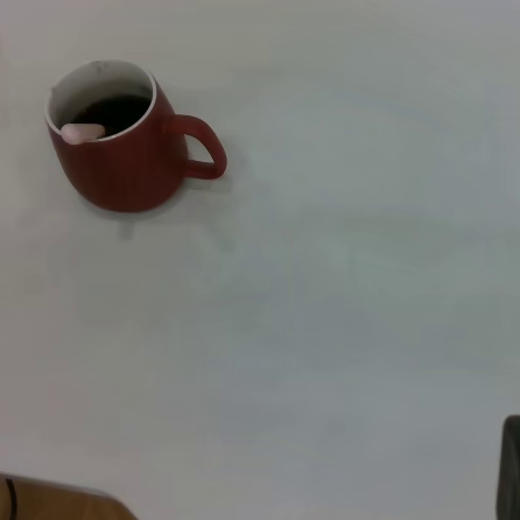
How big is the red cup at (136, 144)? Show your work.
Actual size ≈ 11.7 cm
Edges: (96, 61), (164, 202)
Size in the image = √((164 - 96)² + (202 - 61)²) = 157 px
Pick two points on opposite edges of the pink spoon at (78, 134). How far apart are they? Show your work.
Actual size ≈ 3.3 cm
Edges: (60, 134), (103, 134)
Size in the image = 103 - 60 = 43 px
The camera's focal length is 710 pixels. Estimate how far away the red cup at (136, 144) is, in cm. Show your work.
Depth = focal length · actual size / size in the image = 710 · 11.7 / 157 = 52.9 cm
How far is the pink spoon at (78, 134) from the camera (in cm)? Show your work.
Depth = focal length · actual size / size in the image = 710 · 3.3 / 43 = 54.5 cm
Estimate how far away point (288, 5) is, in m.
0.696
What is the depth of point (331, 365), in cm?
51.4
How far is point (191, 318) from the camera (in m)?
0.533
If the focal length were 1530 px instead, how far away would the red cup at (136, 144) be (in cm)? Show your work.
Depth = focal length · actual size / size in the image = 1530 · 11.7 / 157 = 114.0 cm
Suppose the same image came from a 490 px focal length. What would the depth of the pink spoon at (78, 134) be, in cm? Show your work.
Depth = focal length · actual size / size in the image = 490 · 3.3 / 43 = 37.6 cm
